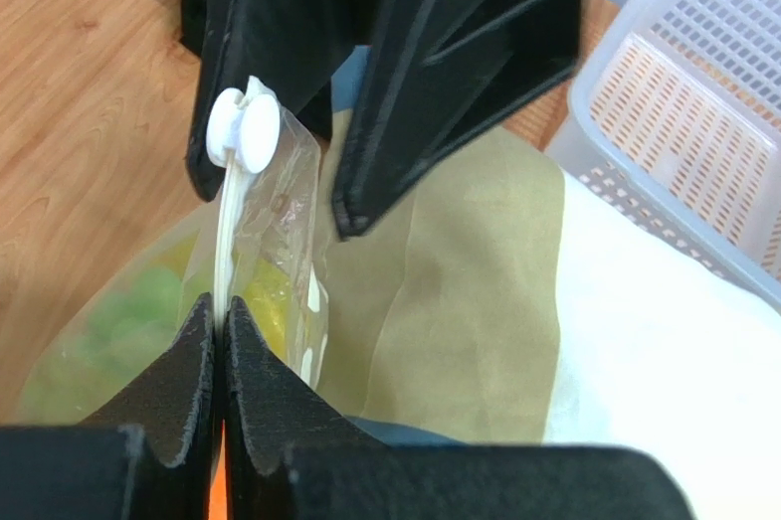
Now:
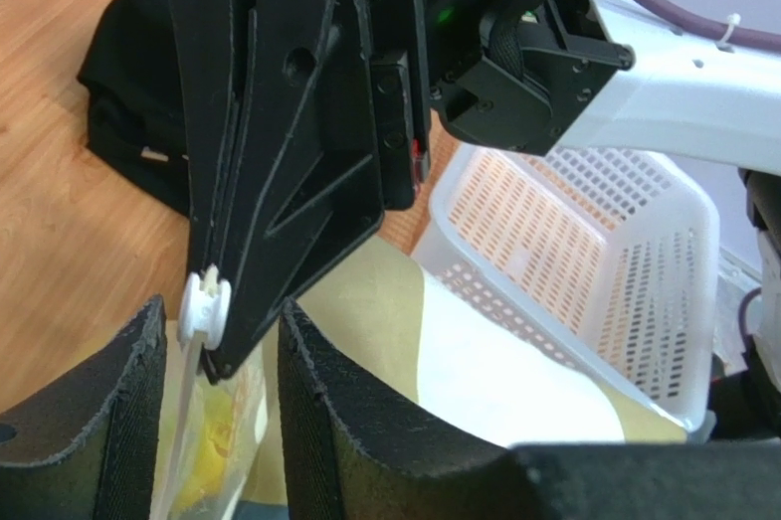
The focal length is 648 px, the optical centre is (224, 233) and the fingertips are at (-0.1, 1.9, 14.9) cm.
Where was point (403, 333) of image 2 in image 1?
[540, 240]
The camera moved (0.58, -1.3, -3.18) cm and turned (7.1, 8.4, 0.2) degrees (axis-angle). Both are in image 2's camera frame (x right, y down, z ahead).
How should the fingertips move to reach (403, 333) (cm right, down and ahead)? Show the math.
Match in image 1: (540, 240)
Lens distortion: small
Without the rotation = (540, 240) rotated by (-7.1, -8.4, -0.2) degrees = (432, 317)
Disparity in x = 432 - 403 = 29 px
Pixels from centre = 432 - 224 = 208 px
Depth = (focal length * move right - pixels from centre * move ahead) / disparity = (648 * 0.58 - 208 * (-3.18)) / 29 = (375.84 - (-661.44)) / 29 = 1037.28 / 29 = 35.8 cm
Right of the camera = (x - centre x) * depth / focal length = (403 - 224) * 35.8 / 648 = 9.9 cm
Down from the camera = (y - centre y) * depth / focal length = (333 - 233) * 35.8 / 648 = 5.5 cm
From the fingertips = (right, down, depth) - fingertips = (9.9, 5.5, 35.8) - (-0.1, 1.9, 14.9) = (10.0, 3.6, 20.9) cm
Is that point where the fingertips would close? no
